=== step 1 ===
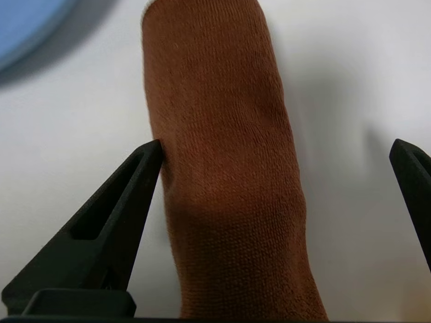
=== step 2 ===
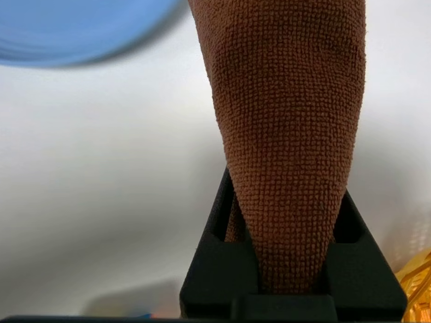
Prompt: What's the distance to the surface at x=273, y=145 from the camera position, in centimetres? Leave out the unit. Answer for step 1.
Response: 11.7

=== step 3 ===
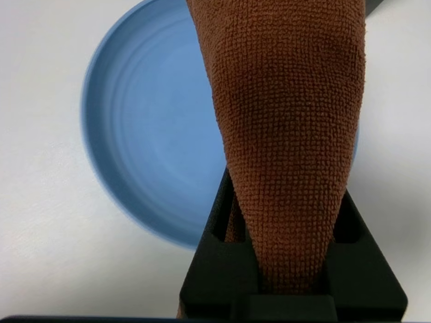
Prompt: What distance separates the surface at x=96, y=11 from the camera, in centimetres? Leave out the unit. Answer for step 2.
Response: 21.2

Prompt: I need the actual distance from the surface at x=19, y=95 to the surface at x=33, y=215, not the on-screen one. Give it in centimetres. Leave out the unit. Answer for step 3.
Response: 8.7

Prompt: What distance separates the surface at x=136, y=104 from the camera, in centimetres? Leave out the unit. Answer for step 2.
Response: 21.6

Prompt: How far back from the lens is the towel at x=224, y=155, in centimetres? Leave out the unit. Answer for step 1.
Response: 11.5

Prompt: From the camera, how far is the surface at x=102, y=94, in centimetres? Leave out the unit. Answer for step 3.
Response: 21.7

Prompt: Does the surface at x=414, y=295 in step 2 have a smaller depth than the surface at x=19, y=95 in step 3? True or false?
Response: True.

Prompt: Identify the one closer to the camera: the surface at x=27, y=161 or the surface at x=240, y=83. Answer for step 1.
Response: surface at x=240, y=83

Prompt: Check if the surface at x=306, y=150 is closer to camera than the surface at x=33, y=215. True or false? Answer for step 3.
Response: True.

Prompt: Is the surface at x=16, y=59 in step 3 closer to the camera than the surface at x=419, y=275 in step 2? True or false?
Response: False.

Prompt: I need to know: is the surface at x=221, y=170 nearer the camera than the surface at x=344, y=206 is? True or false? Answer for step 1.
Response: True.

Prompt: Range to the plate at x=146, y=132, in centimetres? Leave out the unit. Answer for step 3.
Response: 23.3

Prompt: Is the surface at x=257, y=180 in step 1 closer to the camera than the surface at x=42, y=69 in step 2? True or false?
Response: True.

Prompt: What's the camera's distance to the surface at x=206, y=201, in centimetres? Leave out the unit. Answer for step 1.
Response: 11.2

